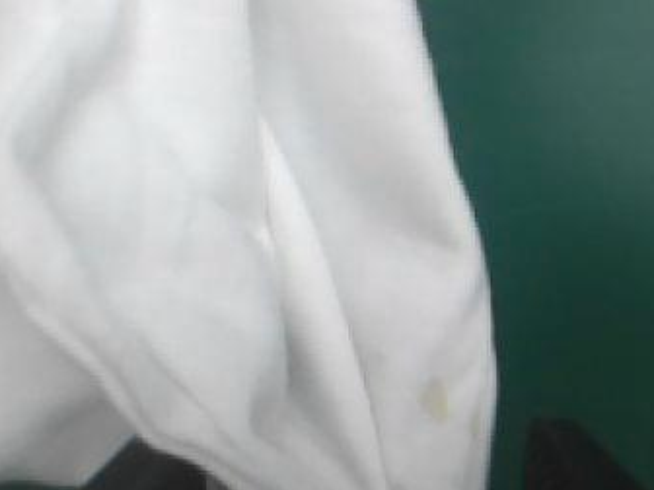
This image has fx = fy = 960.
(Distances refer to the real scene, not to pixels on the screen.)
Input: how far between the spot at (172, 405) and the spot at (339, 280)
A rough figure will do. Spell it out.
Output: three centimetres
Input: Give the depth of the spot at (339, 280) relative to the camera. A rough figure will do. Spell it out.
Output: thirteen centimetres
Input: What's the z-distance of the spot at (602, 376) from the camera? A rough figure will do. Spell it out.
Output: fourteen centimetres
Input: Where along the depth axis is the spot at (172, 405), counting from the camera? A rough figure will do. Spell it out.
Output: twelve centimetres
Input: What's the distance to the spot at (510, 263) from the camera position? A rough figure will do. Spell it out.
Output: fourteen centimetres
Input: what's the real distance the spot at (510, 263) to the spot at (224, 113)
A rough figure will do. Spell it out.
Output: five centimetres
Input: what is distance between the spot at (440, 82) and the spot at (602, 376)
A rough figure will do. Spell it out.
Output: five centimetres
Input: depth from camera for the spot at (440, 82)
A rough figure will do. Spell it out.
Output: fourteen centimetres
